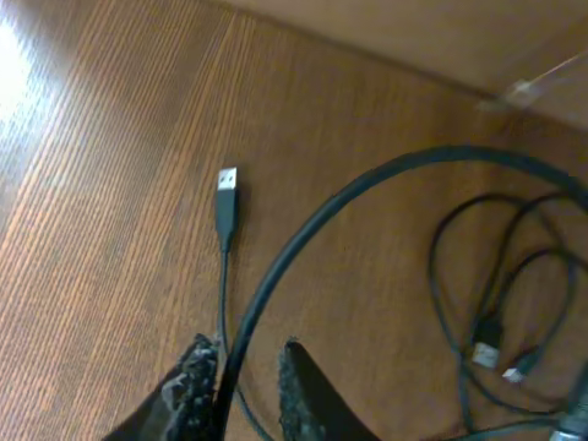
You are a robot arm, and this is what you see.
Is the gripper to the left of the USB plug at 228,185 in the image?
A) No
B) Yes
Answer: A
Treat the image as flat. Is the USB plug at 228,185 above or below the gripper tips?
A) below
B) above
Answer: B
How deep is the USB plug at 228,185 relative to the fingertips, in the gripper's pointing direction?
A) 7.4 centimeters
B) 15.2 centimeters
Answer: B
